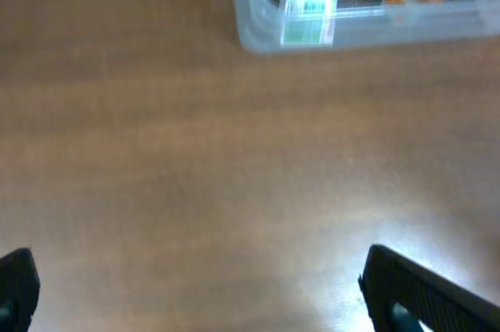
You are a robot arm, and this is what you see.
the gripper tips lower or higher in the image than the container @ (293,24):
lower
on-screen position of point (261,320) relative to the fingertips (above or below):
below
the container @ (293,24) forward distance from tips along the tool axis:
19.9 centimeters
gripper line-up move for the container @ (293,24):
6.8 centimeters right, 4.3 centimeters up
